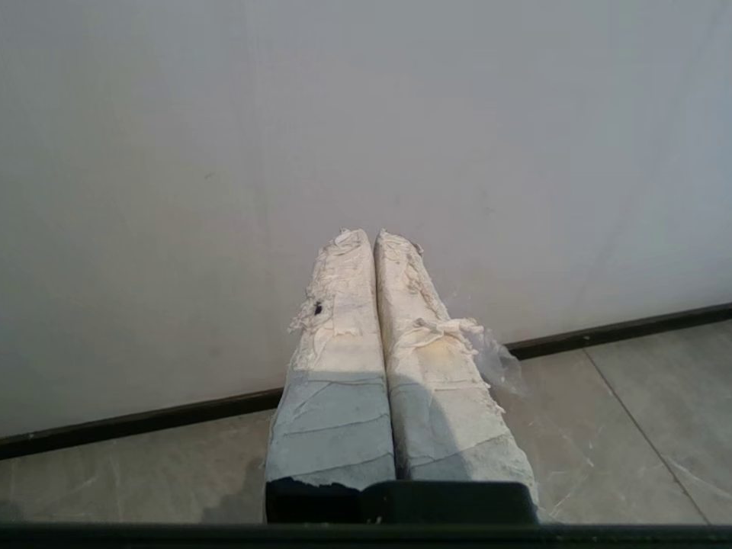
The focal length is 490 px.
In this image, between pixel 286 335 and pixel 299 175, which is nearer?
pixel 299 175

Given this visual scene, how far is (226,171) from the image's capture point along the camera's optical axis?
0.54 meters

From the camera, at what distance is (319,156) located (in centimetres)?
55.8

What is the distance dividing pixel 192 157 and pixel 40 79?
151 millimetres

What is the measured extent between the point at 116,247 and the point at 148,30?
0.831 feet

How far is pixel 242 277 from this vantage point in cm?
64.8

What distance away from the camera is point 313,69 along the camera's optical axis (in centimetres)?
48.9

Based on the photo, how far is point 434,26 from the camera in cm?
49.5

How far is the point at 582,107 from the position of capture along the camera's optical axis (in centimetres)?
61.0

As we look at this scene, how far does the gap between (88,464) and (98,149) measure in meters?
0.55

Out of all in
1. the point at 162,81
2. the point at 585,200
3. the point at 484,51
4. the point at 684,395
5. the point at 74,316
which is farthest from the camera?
the point at 684,395

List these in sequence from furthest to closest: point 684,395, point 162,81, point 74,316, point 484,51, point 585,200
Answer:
point 684,395 → point 585,200 → point 74,316 → point 484,51 → point 162,81

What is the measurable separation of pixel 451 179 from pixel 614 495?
54.8 centimetres

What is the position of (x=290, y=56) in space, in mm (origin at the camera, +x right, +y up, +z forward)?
(-74, 211, 475)

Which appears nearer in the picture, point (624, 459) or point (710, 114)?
point (710, 114)

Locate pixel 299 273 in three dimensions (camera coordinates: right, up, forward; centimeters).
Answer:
(-9.2, 0.1, 67.0)

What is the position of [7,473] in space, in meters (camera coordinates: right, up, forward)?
(-0.575, -0.318, 0.743)

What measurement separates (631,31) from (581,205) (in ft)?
0.77

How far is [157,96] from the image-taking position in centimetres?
46.4

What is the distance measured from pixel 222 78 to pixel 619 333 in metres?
0.87

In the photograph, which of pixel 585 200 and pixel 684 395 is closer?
pixel 585 200

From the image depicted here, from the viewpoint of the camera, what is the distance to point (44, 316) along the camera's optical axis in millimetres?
603

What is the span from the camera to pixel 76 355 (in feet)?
2.18
